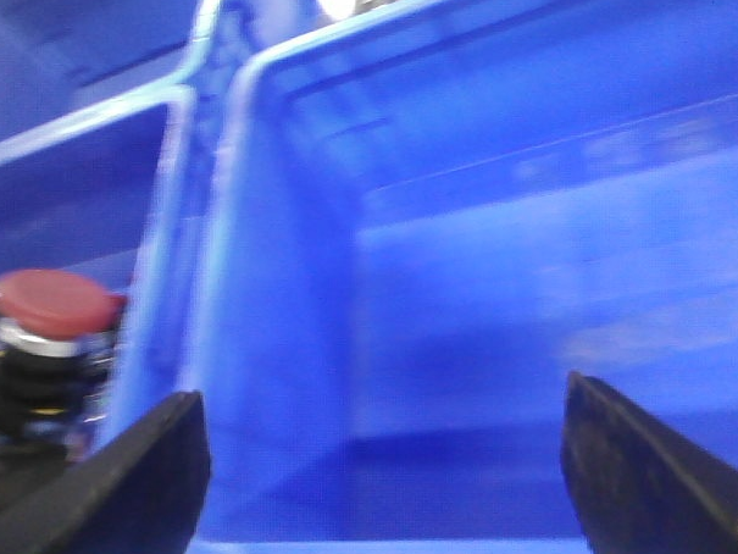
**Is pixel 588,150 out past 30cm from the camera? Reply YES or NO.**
YES.

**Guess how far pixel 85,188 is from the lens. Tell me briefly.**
The z-distance from the camera to pixel 85,188 is 55.6cm.

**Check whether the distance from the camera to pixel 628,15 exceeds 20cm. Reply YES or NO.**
YES.

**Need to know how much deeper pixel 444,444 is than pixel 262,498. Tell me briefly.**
Relative to the camera, pixel 444,444 is deeper than pixel 262,498 by 7.5cm.

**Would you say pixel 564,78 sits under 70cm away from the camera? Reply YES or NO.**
YES.

